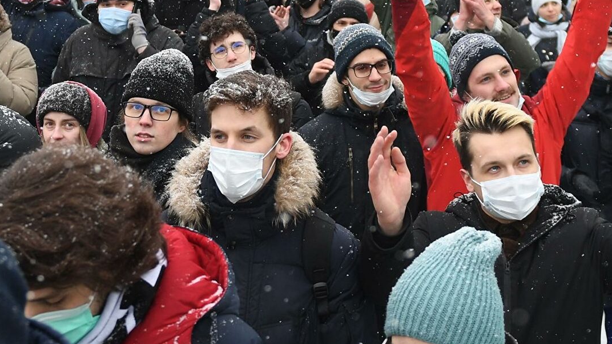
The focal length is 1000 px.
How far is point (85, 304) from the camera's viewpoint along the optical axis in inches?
83.6

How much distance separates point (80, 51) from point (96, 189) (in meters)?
5.14

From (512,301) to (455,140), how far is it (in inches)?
26.2

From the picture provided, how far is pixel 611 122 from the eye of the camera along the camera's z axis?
5.66 meters

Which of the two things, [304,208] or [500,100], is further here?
[500,100]

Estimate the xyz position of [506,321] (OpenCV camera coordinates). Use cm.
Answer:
(66, 49, 331)

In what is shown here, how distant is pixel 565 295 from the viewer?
3265 mm

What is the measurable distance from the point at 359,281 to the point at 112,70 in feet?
13.2

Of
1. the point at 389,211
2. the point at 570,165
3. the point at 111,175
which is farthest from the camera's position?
the point at 570,165

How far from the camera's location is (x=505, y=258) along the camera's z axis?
3.33 meters

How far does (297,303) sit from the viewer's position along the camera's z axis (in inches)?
127

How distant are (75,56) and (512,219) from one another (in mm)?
4406

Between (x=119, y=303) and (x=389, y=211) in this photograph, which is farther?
(x=389, y=211)

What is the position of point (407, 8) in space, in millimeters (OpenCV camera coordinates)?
(430, -697, 4314)

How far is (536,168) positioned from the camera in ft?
11.3

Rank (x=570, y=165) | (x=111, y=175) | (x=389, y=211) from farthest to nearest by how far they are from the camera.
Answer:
(x=570, y=165) → (x=389, y=211) → (x=111, y=175)

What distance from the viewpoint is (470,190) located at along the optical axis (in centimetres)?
370

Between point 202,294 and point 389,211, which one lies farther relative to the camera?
point 389,211

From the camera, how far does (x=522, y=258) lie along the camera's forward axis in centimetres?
331

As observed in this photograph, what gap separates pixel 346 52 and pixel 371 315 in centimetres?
166

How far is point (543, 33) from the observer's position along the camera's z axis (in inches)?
361

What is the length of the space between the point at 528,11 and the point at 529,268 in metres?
8.21

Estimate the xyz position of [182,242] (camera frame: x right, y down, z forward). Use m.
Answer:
(-0.31, 0.18, 2.49)
